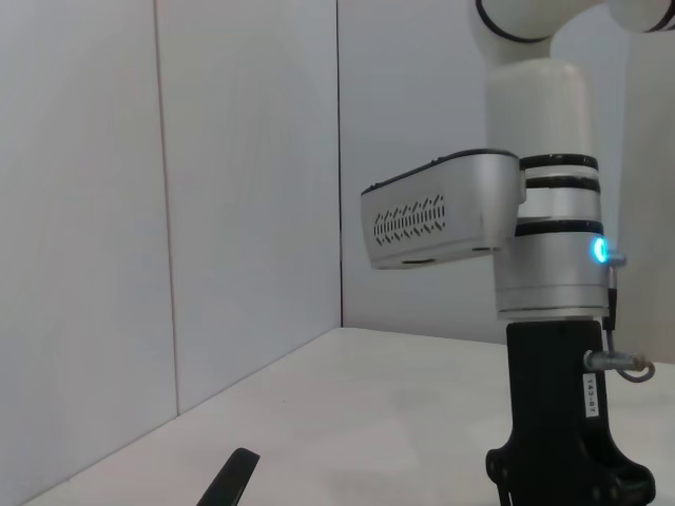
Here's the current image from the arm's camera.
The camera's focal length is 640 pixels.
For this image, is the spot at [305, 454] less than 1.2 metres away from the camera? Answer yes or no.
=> yes
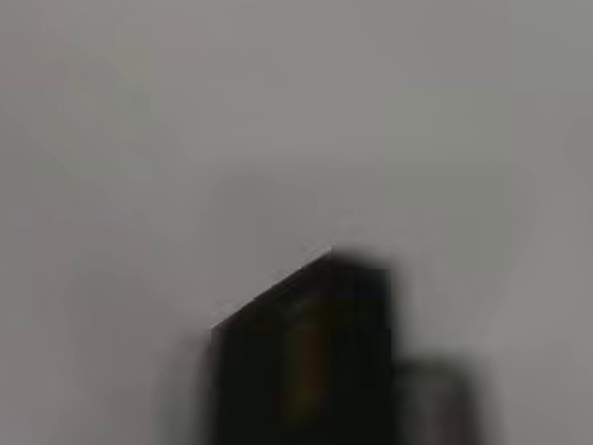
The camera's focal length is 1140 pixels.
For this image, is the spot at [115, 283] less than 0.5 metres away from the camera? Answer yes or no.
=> yes
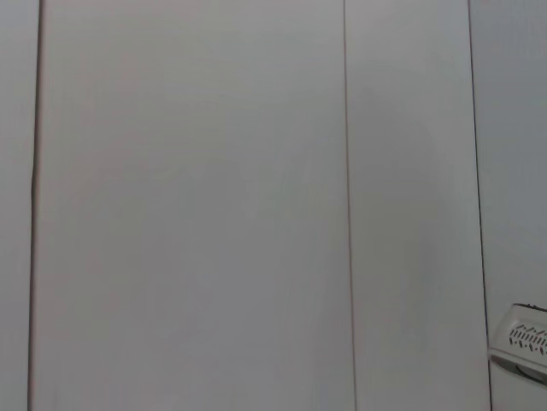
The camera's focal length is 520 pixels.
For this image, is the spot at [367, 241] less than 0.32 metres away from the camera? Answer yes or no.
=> no
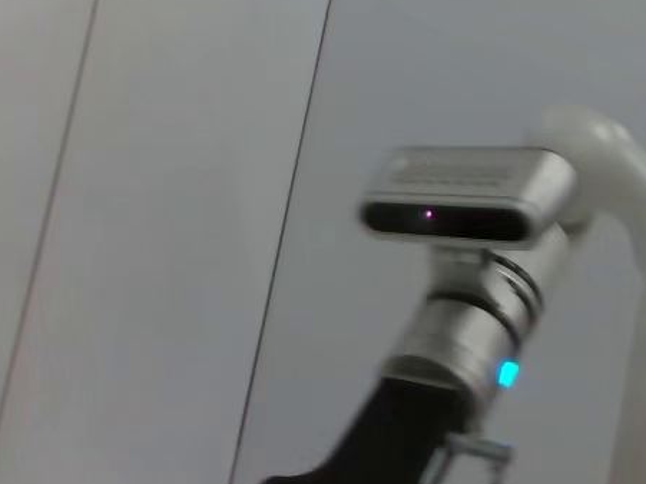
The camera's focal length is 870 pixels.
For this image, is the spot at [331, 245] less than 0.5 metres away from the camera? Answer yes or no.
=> no
